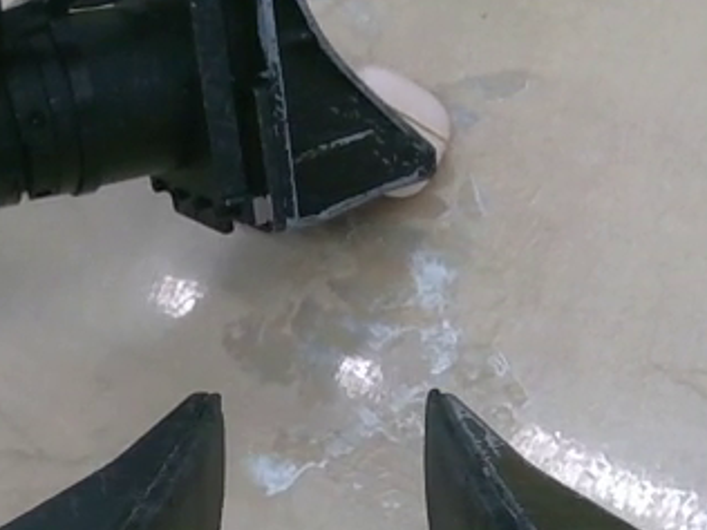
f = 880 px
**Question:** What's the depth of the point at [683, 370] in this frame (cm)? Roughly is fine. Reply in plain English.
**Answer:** Looking through the camera, the point at [683, 370] is about 33 centimetres away.

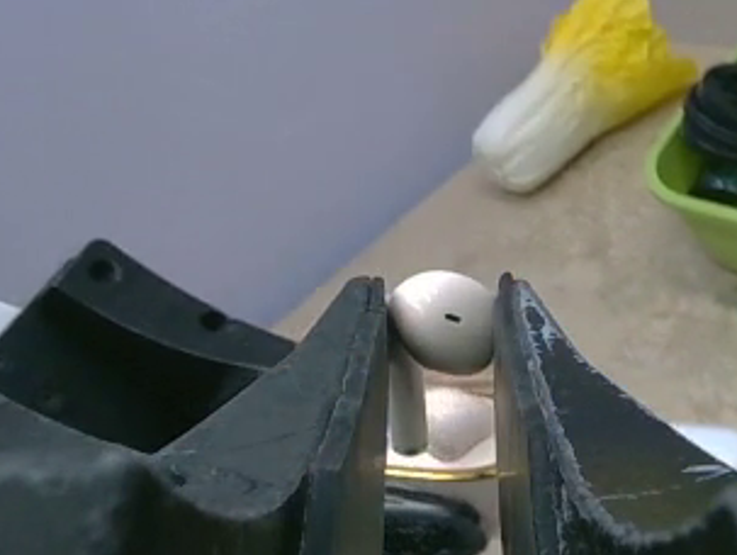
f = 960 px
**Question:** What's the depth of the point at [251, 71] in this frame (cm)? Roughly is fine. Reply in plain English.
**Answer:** Looking through the camera, the point at [251, 71] is about 80 centimetres away.

